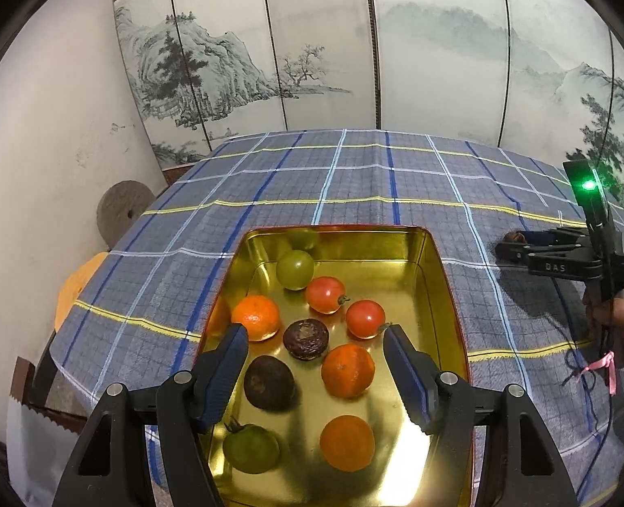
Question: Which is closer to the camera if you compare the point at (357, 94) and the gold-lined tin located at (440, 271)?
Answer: The gold-lined tin located at (440, 271)

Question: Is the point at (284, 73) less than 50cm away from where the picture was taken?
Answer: No

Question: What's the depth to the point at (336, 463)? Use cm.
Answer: About 11.0cm

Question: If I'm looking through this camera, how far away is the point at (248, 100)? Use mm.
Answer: About 1042mm

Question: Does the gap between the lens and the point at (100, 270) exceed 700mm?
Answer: No

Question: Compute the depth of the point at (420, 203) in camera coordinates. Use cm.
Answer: About 31.6cm

